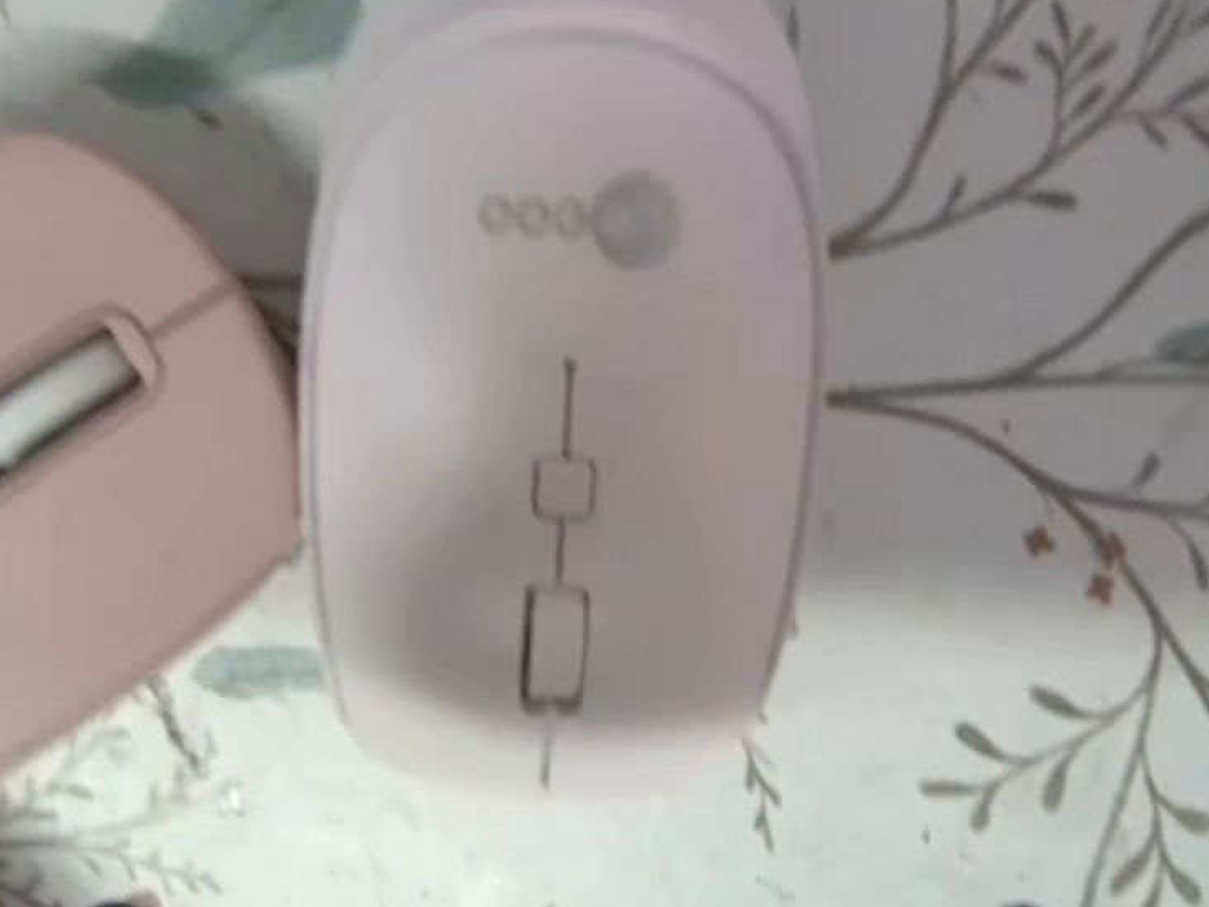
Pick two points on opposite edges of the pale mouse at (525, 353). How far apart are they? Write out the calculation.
True size ≈ 5.7 cm
Edge pixels: (301, 351), (819, 357)
Size in the image = √((819 − 301)² + (357 − 351)²) = 518 px
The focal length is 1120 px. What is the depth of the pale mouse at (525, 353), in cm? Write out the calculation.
Depth = focal length × true size ÷ size in the image = 1120 × 5.7 ÷ 518 = 12.3 cm
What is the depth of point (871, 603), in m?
0.152
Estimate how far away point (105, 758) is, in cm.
14.9
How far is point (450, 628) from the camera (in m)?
0.126
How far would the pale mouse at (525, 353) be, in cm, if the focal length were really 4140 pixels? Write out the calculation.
Depth = focal length × true size ÷ size in the image = 4140 × 5.7 ÷ 518 = 45.6 cm
